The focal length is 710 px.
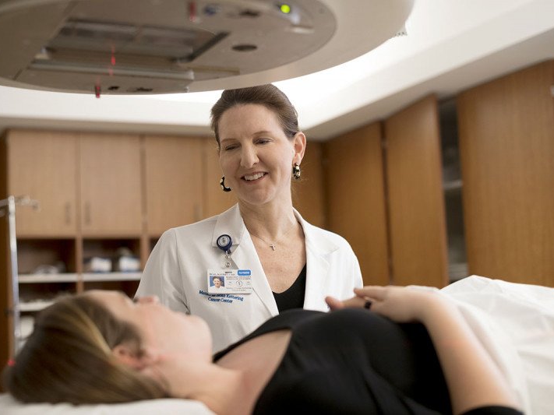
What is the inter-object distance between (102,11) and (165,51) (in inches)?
7.9

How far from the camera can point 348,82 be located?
522 cm

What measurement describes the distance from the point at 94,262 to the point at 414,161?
2.45 metres

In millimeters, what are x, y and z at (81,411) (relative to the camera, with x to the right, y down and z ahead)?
(-301, 314, 1088)

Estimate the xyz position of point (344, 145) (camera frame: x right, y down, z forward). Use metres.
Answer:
(0.56, -0.51, 5.90)

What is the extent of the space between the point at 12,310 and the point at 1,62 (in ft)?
13.4

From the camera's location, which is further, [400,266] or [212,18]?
[400,266]

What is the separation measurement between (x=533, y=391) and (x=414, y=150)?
3.73 metres

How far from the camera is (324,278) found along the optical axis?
7.04 ft

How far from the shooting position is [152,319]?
128 centimetres

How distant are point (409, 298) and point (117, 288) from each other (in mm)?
4768

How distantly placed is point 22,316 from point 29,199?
2.88ft

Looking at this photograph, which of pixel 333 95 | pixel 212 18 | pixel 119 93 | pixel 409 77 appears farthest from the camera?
pixel 333 95

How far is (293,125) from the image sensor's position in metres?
2.21

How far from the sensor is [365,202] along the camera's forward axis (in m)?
5.61

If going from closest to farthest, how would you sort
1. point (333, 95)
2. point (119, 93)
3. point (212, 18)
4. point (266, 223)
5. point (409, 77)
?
1. point (212, 18)
2. point (119, 93)
3. point (266, 223)
4. point (409, 77)
5. point (333, 95)

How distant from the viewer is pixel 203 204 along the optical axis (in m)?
5.70

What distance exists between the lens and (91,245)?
5741 millimetres

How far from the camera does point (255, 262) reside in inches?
83.4

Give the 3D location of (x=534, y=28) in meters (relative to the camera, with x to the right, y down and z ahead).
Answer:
(1.29, -0.90, 3.58)

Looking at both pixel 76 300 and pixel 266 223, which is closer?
pixel 76 300

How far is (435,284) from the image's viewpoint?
4.76 metres

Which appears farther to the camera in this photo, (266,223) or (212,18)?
(266,223)
